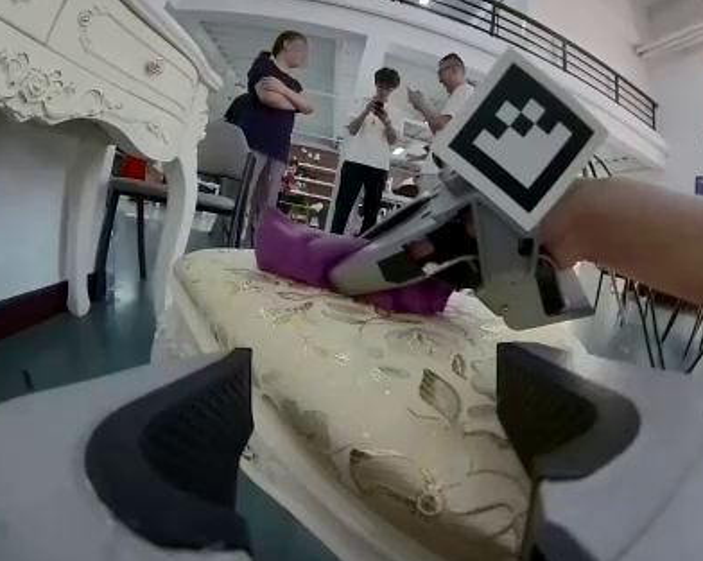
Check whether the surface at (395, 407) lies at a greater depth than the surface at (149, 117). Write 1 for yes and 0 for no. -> 0
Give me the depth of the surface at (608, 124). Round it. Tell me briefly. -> The range from the camera to the surface at (608, 124) is 251 cm.
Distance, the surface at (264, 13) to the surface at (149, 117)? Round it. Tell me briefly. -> The real-world distance between the surface at (264, 13) and the surface at (149, 117) is approximately 304 cm.
